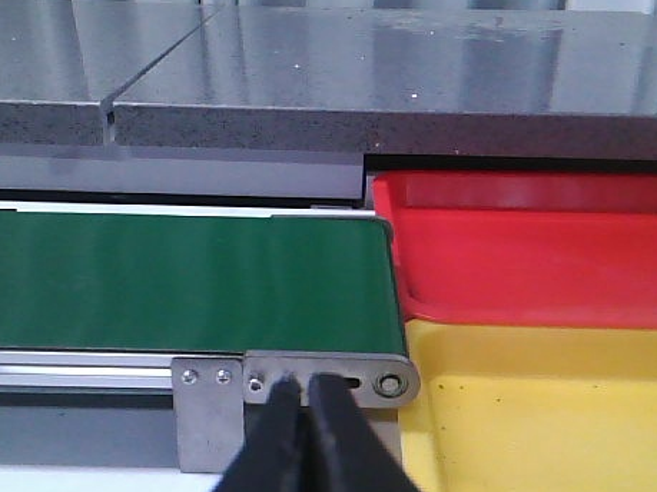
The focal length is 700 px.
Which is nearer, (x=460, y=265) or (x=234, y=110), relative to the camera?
(x=460, y=265)

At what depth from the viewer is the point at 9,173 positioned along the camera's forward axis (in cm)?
64.4

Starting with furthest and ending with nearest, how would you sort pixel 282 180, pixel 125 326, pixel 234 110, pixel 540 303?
pixel 282 180, pixel 234 110, pixel 540 303, pixel 125 326

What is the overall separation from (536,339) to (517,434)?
6.3 centimetres

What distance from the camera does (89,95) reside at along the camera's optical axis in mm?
618

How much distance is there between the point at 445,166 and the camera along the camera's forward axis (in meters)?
0.636

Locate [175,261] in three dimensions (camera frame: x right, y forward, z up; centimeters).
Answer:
(-8.8, 40.2, -0.9)

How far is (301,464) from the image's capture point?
0.086 m

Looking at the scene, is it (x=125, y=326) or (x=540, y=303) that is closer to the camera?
(x=125, y=326)

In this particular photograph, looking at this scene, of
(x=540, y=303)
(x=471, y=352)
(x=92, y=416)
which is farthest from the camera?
(x=540, y=303)

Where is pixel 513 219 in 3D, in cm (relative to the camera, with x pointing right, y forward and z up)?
(16.1, 62.4, 2.3)

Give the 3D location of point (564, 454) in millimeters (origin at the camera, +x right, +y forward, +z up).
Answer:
(120, 367, -106)

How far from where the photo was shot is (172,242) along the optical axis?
42.2 cm

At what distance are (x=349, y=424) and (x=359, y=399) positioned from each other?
0.796 feet

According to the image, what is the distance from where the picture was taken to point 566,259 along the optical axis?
56.0 cm

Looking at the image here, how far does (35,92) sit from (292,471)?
0.622m

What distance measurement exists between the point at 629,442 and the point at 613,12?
3.095 feet

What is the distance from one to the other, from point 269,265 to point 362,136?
9.40 inches

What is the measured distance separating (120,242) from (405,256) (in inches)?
9.14

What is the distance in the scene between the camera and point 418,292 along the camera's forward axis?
20.03 inches

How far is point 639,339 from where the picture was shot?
0.417 metres

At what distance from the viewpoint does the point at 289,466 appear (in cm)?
8.5
